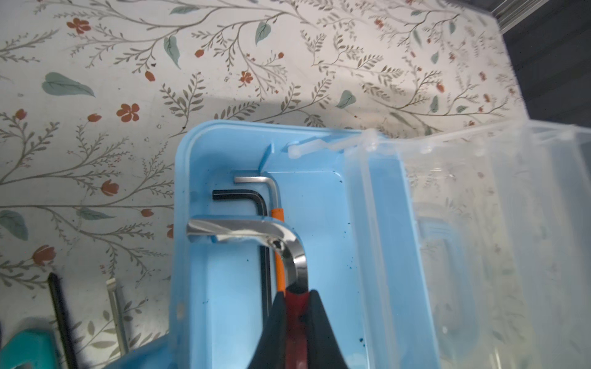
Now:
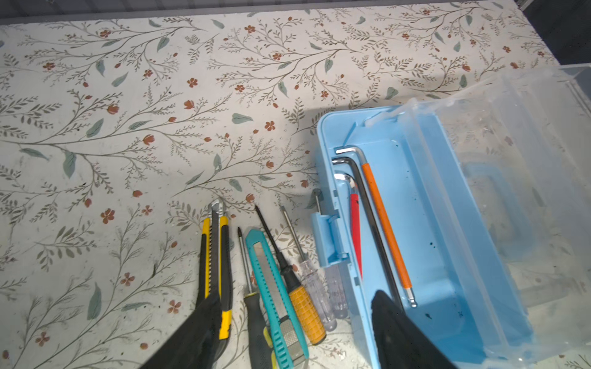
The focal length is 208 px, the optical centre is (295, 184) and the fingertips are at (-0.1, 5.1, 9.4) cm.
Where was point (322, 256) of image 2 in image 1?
out of view
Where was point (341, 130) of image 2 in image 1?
[248, 151]
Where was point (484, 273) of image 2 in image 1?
out of view
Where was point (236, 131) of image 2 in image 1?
[46, 110]
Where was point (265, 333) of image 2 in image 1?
out of view
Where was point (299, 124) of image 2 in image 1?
[189, 121]
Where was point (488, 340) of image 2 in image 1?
out of view
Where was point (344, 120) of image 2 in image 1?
[251, 138]
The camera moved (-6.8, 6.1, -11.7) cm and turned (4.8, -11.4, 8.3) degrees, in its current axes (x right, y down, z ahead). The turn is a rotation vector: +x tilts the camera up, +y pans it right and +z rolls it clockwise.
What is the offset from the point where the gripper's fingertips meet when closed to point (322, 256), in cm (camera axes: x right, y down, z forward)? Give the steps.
Match in image 1: out of view, so can't triangulate
Depth ≈ 19.4 cm
Right of the camera ≈ 2.5 cm
Down from the camera ≈ 6.3 cm
From the fingertips = (right, down, depth) - fingertips = (2.5, 6.3, 19.4) - (-0.1, 5.1, 9.4) = (2.6, 1.2, 10.0) cm
Is that point where the fingertips would close? no
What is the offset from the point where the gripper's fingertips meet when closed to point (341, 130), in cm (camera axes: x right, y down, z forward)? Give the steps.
Match in image 1: (248, 151)
Lens distortion: small
Without the rotation = (248, 151) rotated by (-4.8, 11.4, -8.3) degrees = (287, 173)
Shift in x = 287 - 341 = -54 px
Pixels from centre = 287 - 295 = -8 px
Depth = (focal length * move right - pixels from centre * move ahead) / shift = (208 * (-6.8) - (-8) * (-11.7)) / (-54) = (-1414.4 - 93.6) / (-54) = -1508 / (-54) = 27.9 cm
Right of the camera ≈ 6.1 cm
Down from the camera ≈ -6.8 cm
From the fingertips = (right, down, depth) - fingertips = (6.1, -6.8, 27.9) - (-0.1, 5.1, 9.4) = (6.2, -11.9, 18.5) cm
Is that point where the fingertips would close? no
